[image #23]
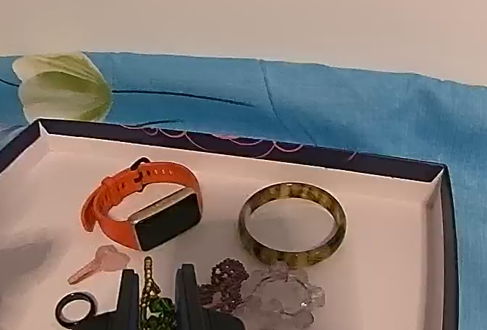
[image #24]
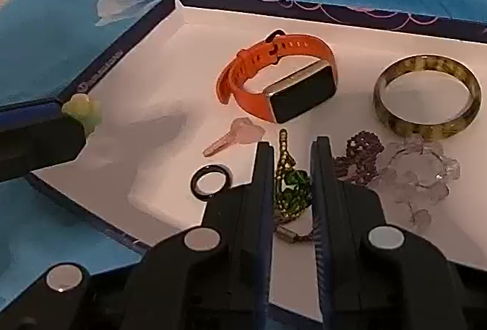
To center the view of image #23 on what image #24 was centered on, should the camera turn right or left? left
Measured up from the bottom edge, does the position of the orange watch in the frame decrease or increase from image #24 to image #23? decrease
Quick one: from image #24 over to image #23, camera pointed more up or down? up
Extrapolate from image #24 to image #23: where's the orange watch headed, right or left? left
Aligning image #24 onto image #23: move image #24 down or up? down
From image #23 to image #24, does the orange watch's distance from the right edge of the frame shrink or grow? shrink
